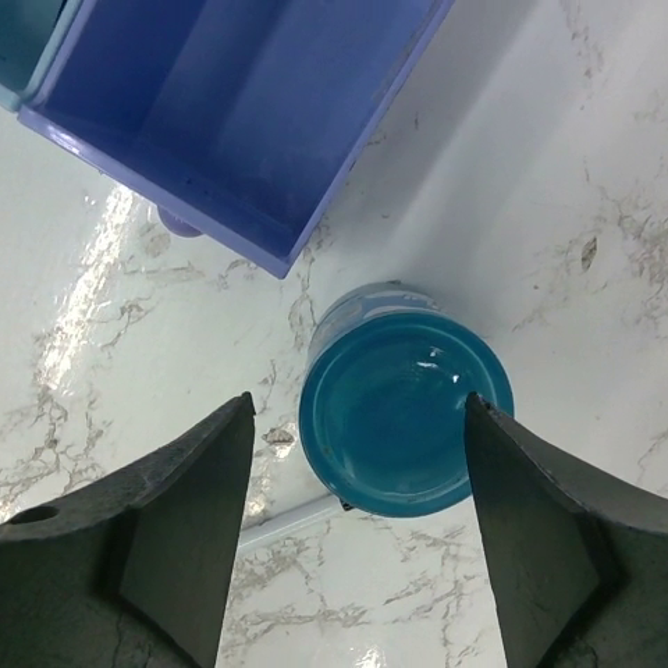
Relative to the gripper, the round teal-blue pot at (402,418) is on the right.
